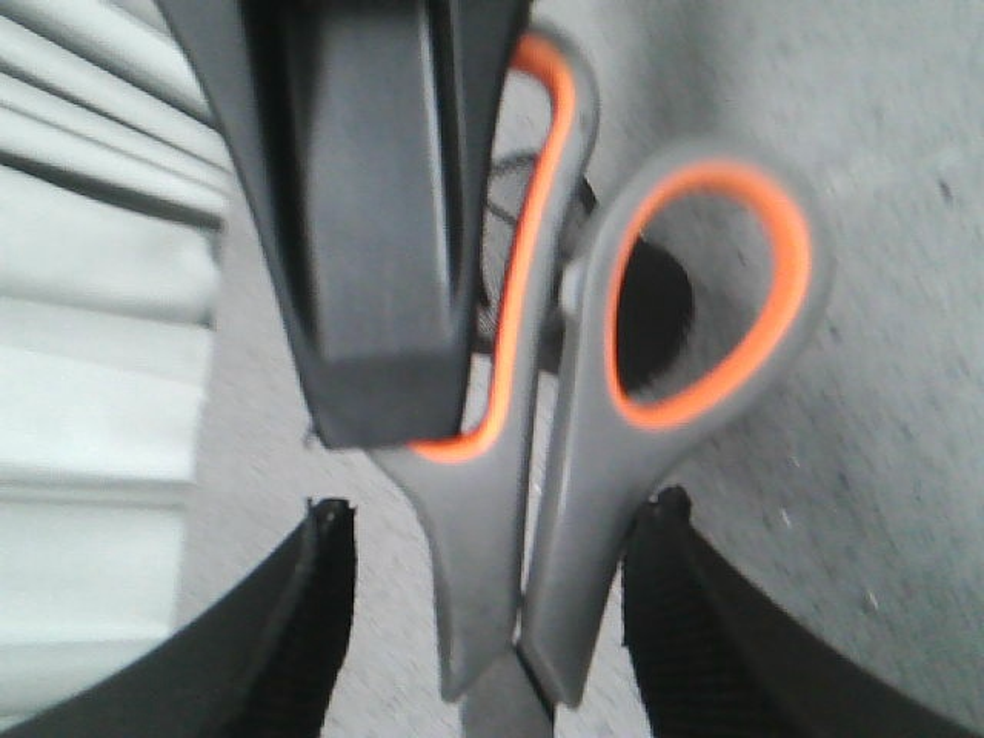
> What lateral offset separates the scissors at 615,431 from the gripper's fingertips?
Right by 0.018 m.
